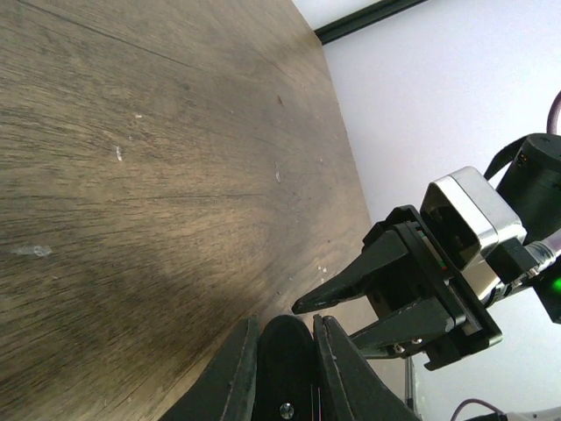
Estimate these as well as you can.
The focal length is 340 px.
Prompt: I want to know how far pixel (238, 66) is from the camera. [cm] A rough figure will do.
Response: 27cm

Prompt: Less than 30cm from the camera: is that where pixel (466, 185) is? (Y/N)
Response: Y

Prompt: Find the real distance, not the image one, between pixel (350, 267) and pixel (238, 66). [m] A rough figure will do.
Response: 0.18m

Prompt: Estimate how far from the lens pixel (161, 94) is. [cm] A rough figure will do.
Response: 16cm

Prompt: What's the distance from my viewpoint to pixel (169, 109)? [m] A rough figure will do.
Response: 0.17m

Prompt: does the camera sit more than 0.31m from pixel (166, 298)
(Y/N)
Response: N

